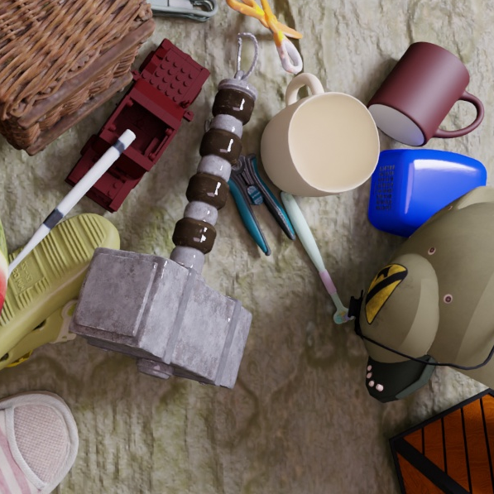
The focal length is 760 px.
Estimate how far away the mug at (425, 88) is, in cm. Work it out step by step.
Edges: (457, 56), (393, 140)
Real size ≈ 10.9 cm
Size in the image = √((457 - 393)² + (140 - 56)²) = 106 px
Distance = focal length × real size / size in the image = 760 × 10.9 / 106 = 78.2 cm
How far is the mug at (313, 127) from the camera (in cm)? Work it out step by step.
Edges: (310, 73), (310, 196)
Real size ≈ 12.1 cm
Size in the image = 196 - 73 = 123 px
Distance = focal length × real size / size in the image = 760 × 12.1 / 123 = 74.8 cm
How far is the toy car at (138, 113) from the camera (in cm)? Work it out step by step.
Edges: (190, 56), (90, 199)
Real size ≈ 16.4 cm
Size in the image = √((190 - 90)² + (199 - 56)²) = 174 px
Distance = focal length × real size / size in the image = 760 × 16.4 / 174 = 71.6 cm
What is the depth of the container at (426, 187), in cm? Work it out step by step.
Edges: (370, 183), (486, 183)
Real size ≈ 12.2 cm
Size in the image = 486 - 370 = 116 px
Distance = focal length × real size / size in the image = 760 × 12.2 / 116 = 79.9 cm
